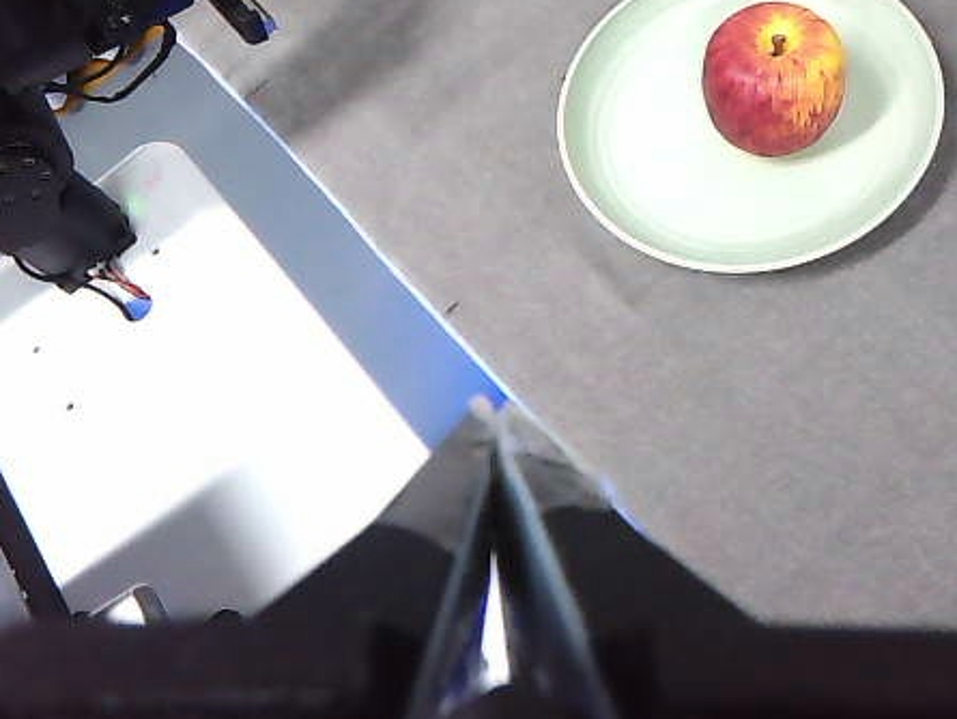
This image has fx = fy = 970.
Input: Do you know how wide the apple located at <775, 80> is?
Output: 2.7 in
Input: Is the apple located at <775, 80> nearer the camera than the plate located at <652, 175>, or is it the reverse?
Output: the apple
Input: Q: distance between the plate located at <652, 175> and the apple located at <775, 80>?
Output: 3.7 in
